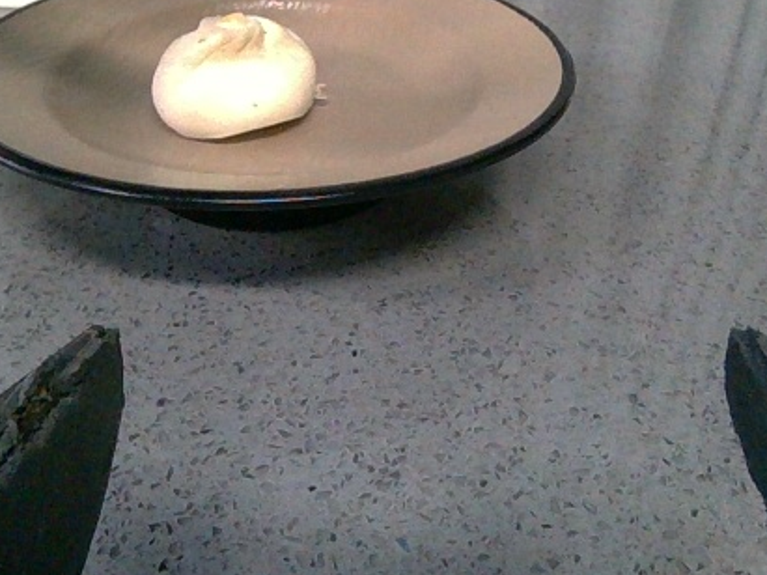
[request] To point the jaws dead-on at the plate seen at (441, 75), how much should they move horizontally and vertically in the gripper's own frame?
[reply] right 2.9 centimeters, then down 4.3 centimeters
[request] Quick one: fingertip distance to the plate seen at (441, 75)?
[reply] 21.2 centimeters
